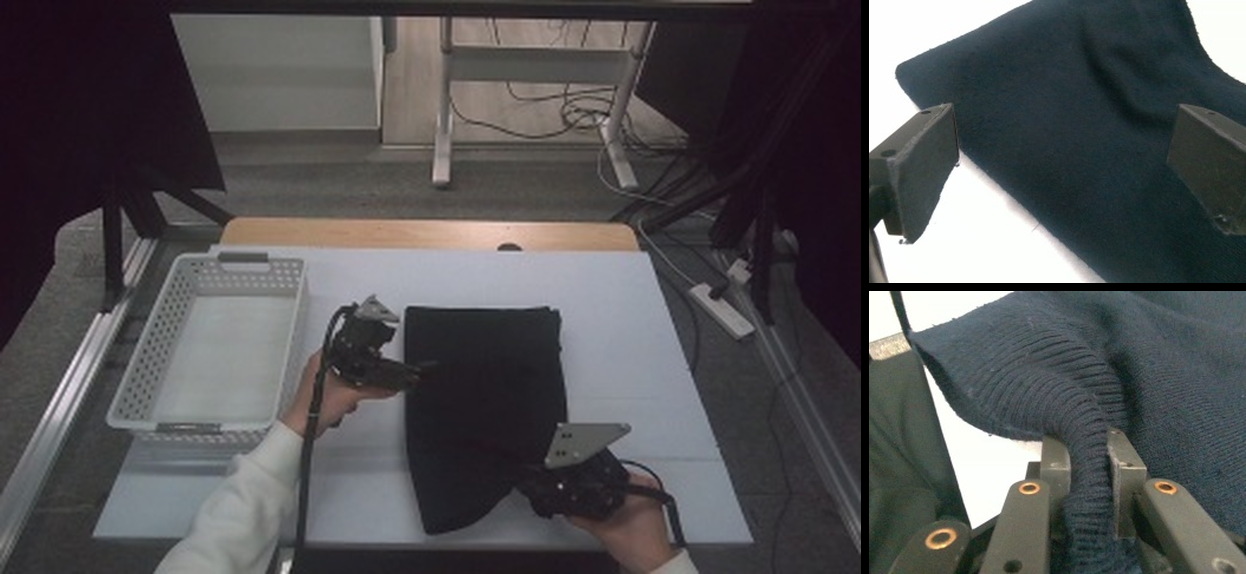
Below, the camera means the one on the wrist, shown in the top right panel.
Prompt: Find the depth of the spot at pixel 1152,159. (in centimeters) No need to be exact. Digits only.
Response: 20

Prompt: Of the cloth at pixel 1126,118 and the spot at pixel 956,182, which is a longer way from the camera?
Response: cloth at pixel 1126,118

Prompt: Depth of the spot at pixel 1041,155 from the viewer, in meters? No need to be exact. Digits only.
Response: 0.18

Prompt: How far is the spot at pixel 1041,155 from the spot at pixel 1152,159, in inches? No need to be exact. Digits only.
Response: 3

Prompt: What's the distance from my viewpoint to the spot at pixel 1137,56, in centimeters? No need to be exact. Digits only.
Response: 24

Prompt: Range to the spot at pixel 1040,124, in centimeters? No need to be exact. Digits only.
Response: 19

